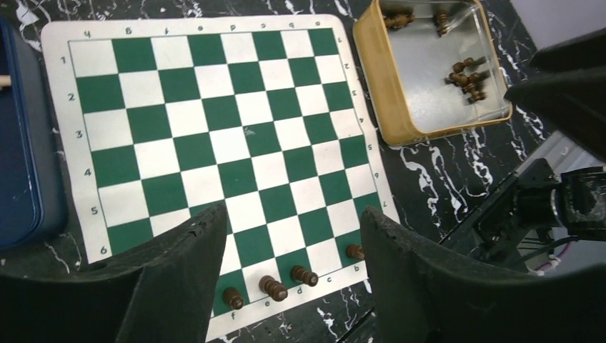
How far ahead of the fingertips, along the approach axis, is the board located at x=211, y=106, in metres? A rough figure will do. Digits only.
0.19

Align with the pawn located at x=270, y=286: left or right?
left

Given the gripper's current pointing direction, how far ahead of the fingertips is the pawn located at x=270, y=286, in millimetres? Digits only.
25

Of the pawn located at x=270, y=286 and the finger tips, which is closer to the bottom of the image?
The pawn located at x=270, y=286.

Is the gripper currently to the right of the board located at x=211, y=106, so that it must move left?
Yep.

